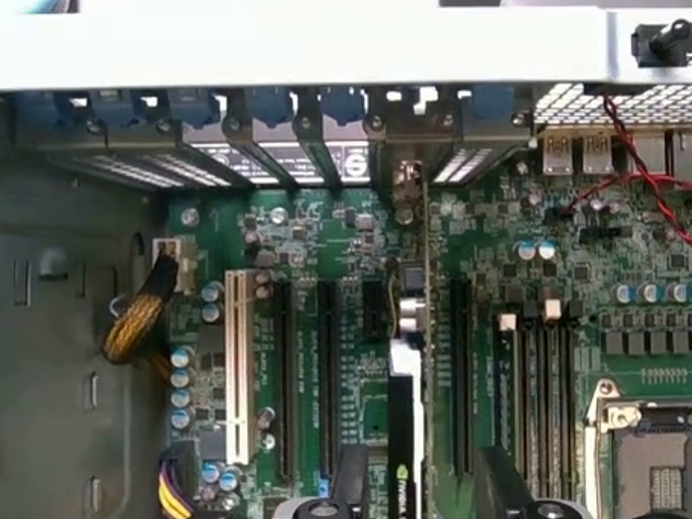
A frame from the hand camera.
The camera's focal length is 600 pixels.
**Question:** Find the distance between the point at (431, 44) and the camera.
**Answer:** Roughly 0.129 meters.

**Question:** depth of the point at (229, 232) relative to the point at (144, 44), how much more
**Answer:** Roughly 0.153 meters.

**Question:** In terms of distance from the camera, by what margin does the point at (663, 425) exceed the point at (427, 119)?
**Answer:** Roughly 0.102 meters.

**Question:** How far from the camera would you say the point at (219, 296) is?
**Answer:** Roughly 0.278 meters.

**Question:** Guess how far the point at (421, 398) is from the lens.
**Answer:** Roughly 0.212 meters.

